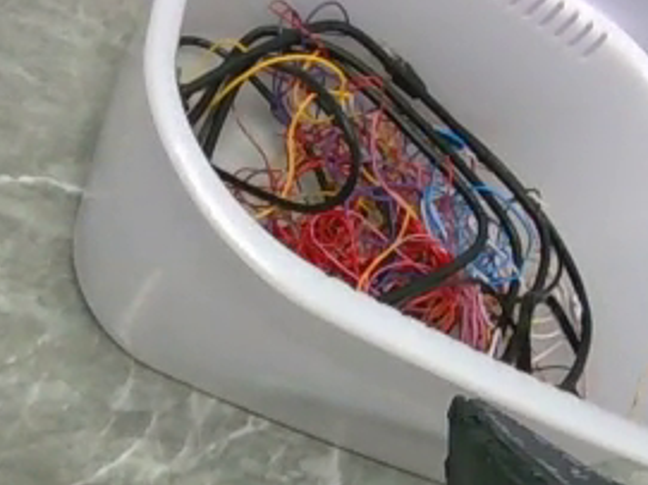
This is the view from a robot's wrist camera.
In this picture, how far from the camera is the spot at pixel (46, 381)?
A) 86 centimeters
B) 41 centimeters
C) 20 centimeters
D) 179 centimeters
B) 41 centimeters
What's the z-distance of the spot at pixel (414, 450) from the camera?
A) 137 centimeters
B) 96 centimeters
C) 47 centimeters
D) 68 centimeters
C) 47 centimeters
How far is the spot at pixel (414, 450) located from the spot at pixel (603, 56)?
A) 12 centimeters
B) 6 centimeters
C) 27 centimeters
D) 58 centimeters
C) 27 centimeters
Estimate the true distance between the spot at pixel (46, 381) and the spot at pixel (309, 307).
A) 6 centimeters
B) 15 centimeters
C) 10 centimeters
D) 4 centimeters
B) 15 centimeters
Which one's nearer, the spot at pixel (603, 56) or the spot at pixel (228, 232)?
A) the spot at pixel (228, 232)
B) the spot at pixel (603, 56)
A) the spot at pixel (228, 232)
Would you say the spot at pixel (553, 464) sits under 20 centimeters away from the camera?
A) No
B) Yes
B) Yes
